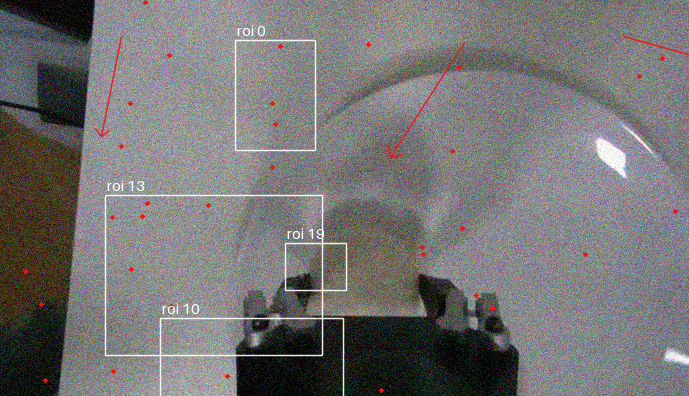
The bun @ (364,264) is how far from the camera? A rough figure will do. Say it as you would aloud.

Twenty-three centimetres.

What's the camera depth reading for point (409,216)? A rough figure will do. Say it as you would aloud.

Twenty-four centimetres.

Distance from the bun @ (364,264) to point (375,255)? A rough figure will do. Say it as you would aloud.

One centimetre.

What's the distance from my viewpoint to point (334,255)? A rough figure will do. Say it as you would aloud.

Twenty-three centimetres.

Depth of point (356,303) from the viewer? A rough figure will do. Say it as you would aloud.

Twenty-two centimetres.

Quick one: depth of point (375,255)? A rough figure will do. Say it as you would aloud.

Twenty-three centimetres.

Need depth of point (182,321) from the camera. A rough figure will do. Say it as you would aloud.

Twenty-five centimetres.

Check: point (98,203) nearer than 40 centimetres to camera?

Yes.

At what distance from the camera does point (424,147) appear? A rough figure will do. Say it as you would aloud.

Twenty-three centimetres.

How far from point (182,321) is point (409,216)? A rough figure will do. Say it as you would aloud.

Seventeen centimetres.

